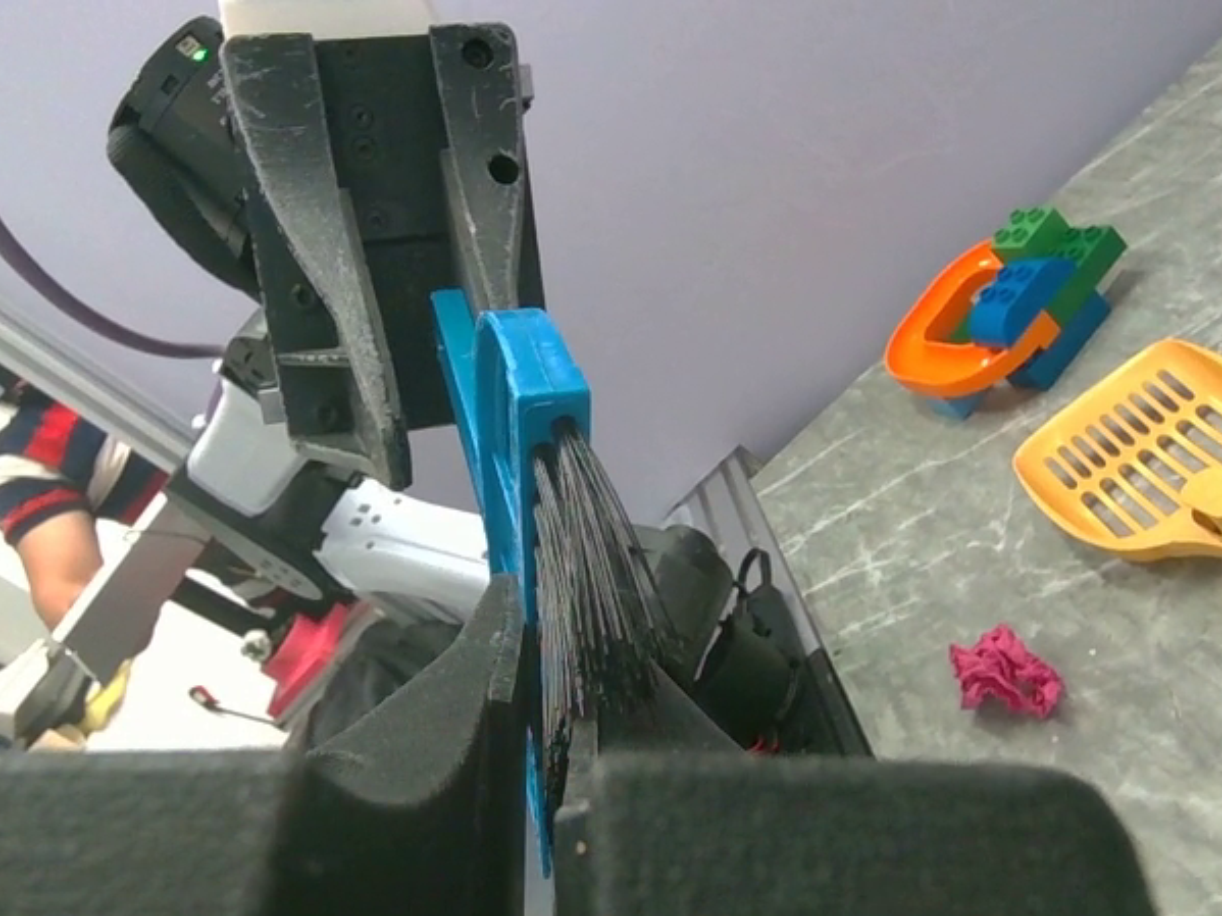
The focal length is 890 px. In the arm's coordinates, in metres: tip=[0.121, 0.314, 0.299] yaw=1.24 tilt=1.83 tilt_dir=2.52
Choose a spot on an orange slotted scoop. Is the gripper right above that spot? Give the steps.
Orange slotted scoop: at (1151, 468)
Going straight down, the gripper lands: below the image
Offset right in the image ≈ 0.112 m
Offset up in the image ≈ 0.269 m
Image right, in the arm's axes = (cos(yaw), sin(yaw)) = (cos(1.24), sin(1.24)) = (0.325, 0.946)
Image up, in the arm's axes = (-sin(yaw), cos(yaw)) = (-0.946, 0.325)
Move = offset right × image right + offset up × image up = 0.112 × (0.325, 0.946) + 0.269 × (-0.946, 0.325) = (-0.218, 0.193) m
Goal = tip + move = (0.121, 0.314) + (-0.218, 0.193) = (-0.097, 0.507) m
Length of the move = √((-0.218)² + 0.193²) = 0.291 m
Lined up (within 0.02 m)? 0.291 ≥ 0.02, so no
